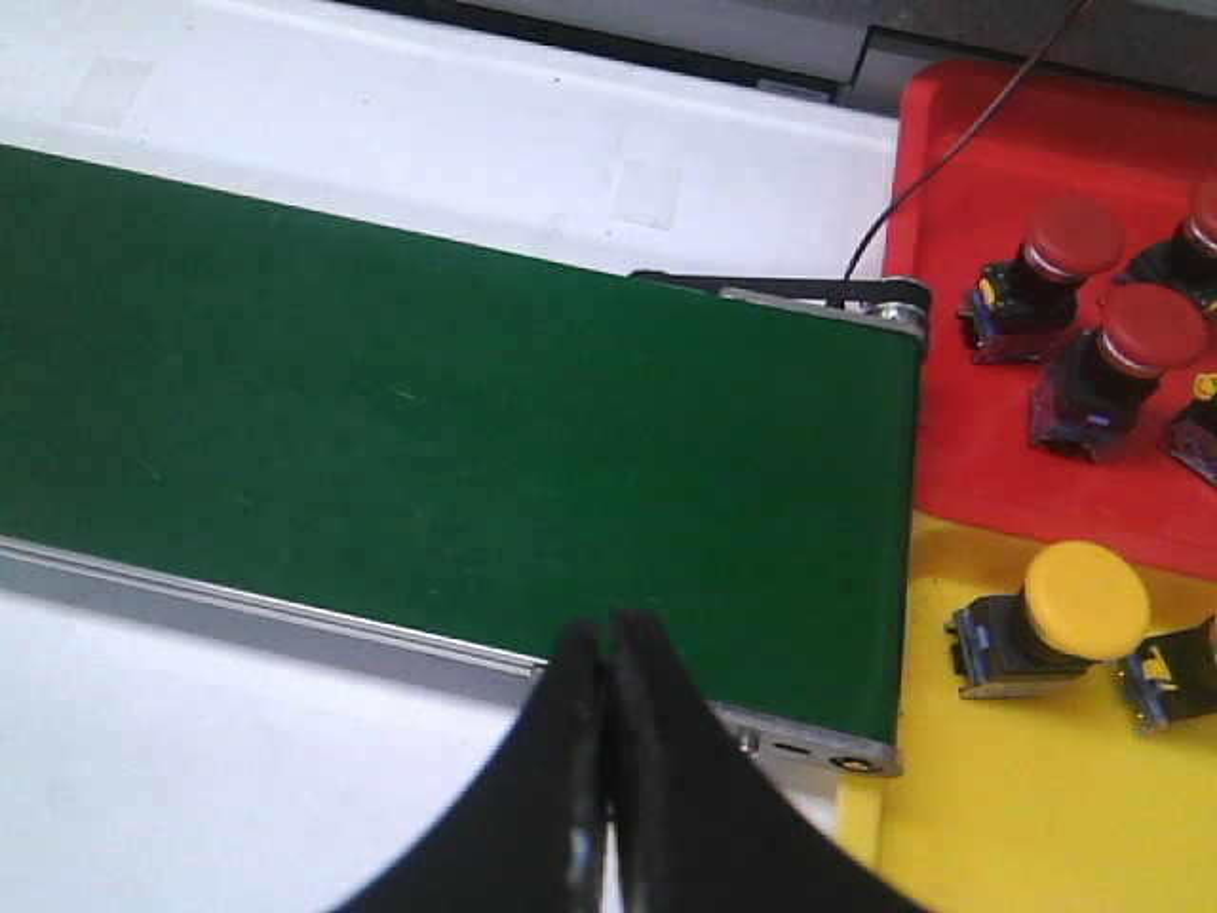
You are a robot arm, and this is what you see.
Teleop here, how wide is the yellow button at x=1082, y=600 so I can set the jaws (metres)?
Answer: About 0.038m.
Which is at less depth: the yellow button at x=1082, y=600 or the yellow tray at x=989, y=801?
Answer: Should be the yellow button.
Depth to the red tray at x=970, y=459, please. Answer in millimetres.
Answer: I'd say 399mm.
